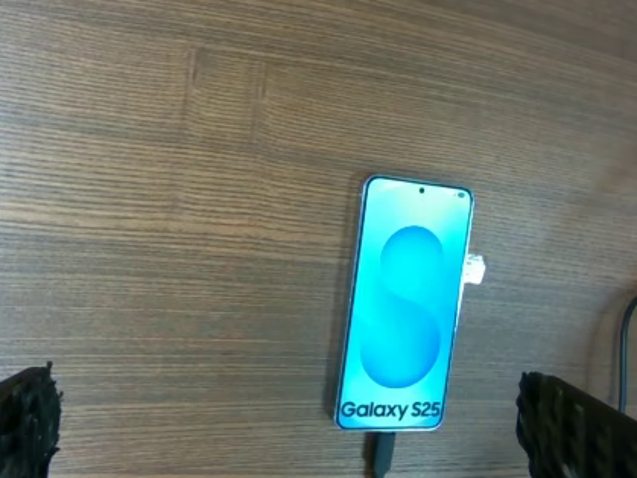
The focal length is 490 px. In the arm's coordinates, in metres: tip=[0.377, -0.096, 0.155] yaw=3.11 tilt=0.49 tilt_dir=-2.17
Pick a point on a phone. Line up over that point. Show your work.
Phone: pixel (415, 213)
Spot straight below the gripper: (204, 273)
Error right in the picture ≈ 0.118 m
Error up in the picture ≈ 0.033 m
Picture right, in the arm's axes = (cos(yaw), sin(yaw)) = (cos(3.11), sin(3.11)) = (-1.000, 0.032)
Picture up, in the arm's axes = (-sin(yaw), cos(yaw)) = (-0.032, -1.000)
Move = error right * picture right + error up * picture up = 0.118 * (-1.000, 0.032) + 0.033 * (-0.032, -1.000) = (-0.119, -0.029) m
New position = tip + move = (0.377, -0.096) + (-0.119, -0.029) = (0.258, -0.125) m
Distance to move = sqrt((-0.119)^2 + (-0.029)^2) = 0.122 m
Lined up before the move (within 0.02 m)? 0.122 >= 0.02, so no
